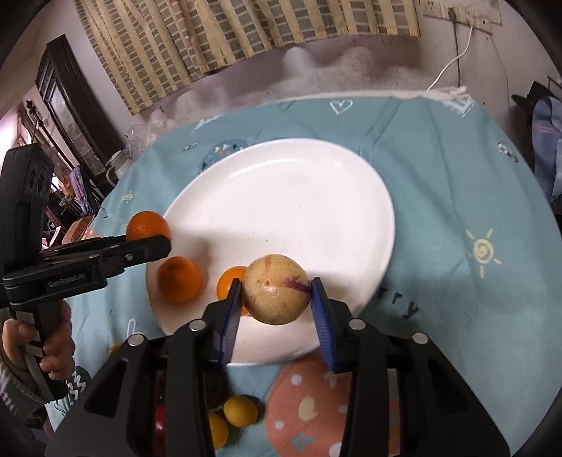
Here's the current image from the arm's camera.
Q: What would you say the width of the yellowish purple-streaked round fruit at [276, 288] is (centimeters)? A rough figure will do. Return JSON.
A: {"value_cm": 3}
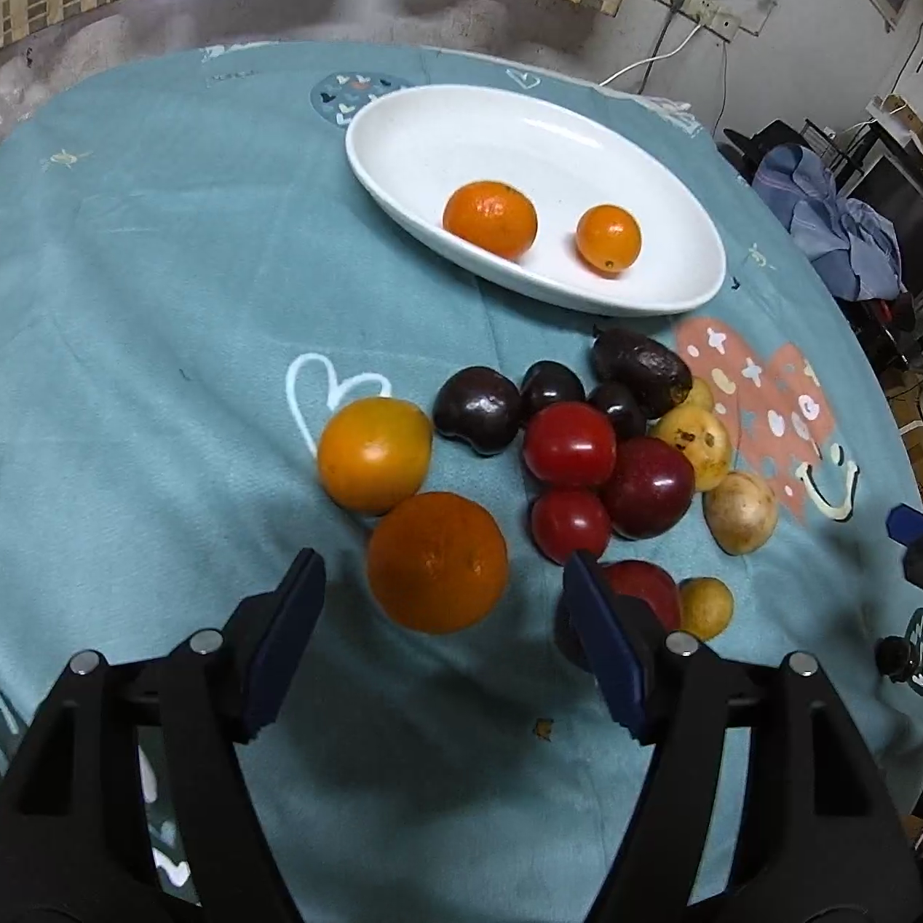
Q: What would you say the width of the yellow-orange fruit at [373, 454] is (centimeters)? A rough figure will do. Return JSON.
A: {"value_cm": 4}
